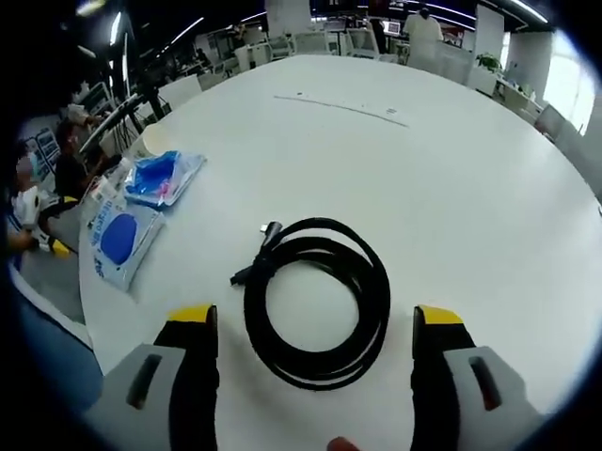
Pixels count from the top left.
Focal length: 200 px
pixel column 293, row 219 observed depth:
17.7 cm.
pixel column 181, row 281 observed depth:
15.1 cm.
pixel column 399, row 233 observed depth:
15.7 cm.
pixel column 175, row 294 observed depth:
14.4 cm.
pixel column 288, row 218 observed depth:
17.8 cm.
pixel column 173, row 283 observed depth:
15.0 cm.
